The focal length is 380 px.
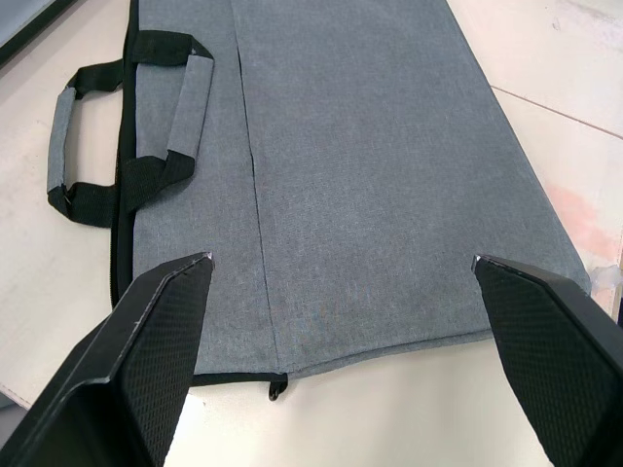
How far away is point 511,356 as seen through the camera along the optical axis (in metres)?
0.087

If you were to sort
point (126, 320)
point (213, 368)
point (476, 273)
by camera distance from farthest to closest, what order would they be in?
1. point (213, 368)
2. point (476, 273)
3. point (126, 320)

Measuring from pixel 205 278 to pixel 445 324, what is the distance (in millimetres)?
136

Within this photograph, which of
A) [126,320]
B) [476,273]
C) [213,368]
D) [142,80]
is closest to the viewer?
[126,320]

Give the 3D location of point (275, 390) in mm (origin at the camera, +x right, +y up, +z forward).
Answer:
(-18, -81, 196)

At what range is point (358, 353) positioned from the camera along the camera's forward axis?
18.6 centimetres

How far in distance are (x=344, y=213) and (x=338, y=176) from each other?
27 millimetres

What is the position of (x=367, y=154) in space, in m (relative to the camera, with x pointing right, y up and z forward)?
(0.037, 0.050, 0.250)

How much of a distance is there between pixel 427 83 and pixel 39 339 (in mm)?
302

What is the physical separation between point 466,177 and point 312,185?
9.8 cm

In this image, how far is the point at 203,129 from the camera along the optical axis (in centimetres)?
25.4

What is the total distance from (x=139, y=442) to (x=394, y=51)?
0.314 metres

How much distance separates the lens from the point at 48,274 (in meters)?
0.226

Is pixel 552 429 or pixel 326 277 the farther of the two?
pixel 326 277

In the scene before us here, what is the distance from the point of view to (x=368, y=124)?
26.3 centimetres

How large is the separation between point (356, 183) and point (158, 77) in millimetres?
168

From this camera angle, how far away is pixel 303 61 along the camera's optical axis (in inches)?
11.39

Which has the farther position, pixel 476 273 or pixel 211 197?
pixel 211 197

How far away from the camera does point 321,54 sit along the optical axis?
0.968 feet

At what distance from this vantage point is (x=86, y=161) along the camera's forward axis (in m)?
0.266

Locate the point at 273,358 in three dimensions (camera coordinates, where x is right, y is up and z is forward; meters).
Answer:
(-0.018, -0.061, 0.184)

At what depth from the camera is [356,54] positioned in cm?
29.8

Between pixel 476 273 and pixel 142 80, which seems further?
pixel 142 80
